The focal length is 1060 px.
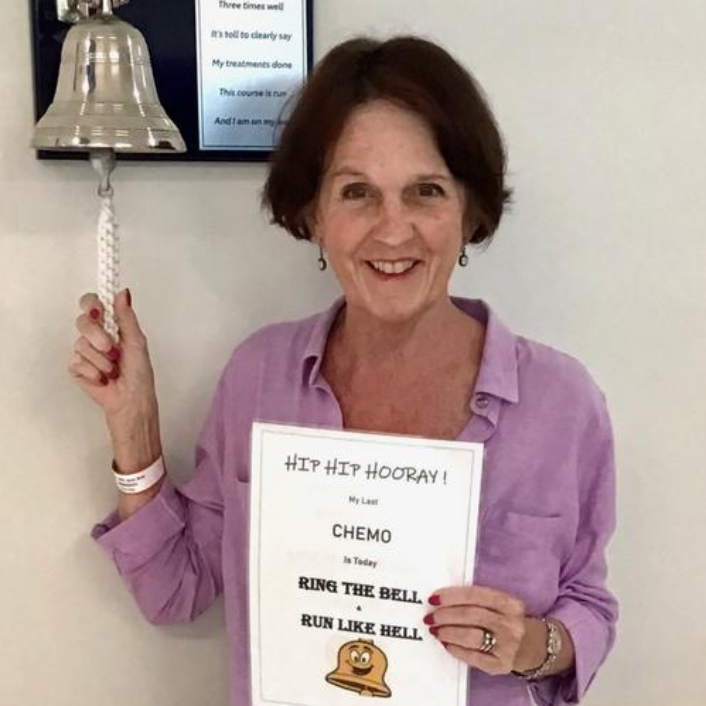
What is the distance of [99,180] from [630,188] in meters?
0.65

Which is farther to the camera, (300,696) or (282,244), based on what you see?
(282,244)

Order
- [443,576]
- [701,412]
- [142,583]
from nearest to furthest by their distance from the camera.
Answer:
1. [443,576]
2. [142,583]
3. [701,412]

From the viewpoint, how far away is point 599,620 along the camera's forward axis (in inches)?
44.3

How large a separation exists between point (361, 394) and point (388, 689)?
303 mm

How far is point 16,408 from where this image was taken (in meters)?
1.22

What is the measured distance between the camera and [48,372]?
1222 mm

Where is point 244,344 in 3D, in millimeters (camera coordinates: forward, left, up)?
(1197, 123, 10)

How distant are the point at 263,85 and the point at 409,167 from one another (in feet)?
0.90

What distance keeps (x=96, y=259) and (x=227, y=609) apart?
42cm

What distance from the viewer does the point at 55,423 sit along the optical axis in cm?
123

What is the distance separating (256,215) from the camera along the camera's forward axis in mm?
1261

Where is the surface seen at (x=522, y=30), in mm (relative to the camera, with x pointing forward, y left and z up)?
(1290, -206, 391)

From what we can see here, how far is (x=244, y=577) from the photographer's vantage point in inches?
45.0

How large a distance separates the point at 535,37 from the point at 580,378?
0.44 meters

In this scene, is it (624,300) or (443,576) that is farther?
(624,300)

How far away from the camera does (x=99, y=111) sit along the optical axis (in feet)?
3.34

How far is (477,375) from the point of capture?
112 cm

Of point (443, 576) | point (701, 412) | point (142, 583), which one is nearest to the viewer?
point (443, 576)

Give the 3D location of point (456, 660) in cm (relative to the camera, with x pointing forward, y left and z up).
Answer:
(101, -10, -29)

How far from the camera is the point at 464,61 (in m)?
1.28

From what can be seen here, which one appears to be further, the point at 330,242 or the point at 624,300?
the point at 624,300
